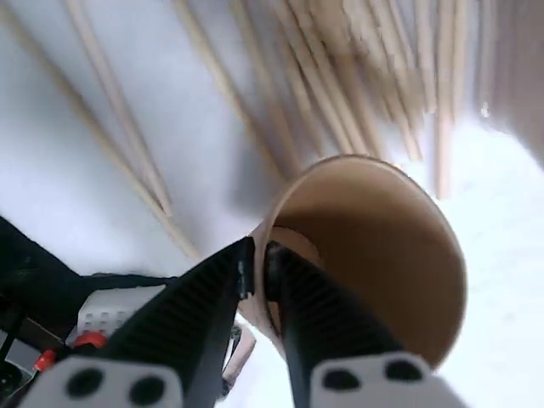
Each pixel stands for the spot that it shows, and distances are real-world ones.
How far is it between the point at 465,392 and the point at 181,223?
9.02 inches

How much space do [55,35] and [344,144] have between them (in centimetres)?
13.1

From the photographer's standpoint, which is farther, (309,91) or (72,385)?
(309,91)

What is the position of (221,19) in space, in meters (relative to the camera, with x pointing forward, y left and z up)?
(0.152, 0.023, 0.073)

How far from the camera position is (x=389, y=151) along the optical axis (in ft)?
0.581

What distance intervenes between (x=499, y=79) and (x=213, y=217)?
143mm

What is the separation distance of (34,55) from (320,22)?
0.401 feet

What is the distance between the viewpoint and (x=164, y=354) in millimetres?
84

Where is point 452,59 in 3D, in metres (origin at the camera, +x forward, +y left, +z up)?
(0.155, -0.069, 0.058)

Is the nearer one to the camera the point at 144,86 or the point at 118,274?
the point at 144,86

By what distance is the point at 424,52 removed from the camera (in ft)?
0.504

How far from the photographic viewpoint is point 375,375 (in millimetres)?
76

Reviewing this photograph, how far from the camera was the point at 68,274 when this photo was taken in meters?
0.233

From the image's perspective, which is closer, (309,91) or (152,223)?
(309,91)

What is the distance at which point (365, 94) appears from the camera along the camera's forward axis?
0.535 feet

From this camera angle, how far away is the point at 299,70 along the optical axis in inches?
6.29

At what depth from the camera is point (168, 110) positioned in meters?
0.174

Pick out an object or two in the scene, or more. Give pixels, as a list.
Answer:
- held cup (373, 247)
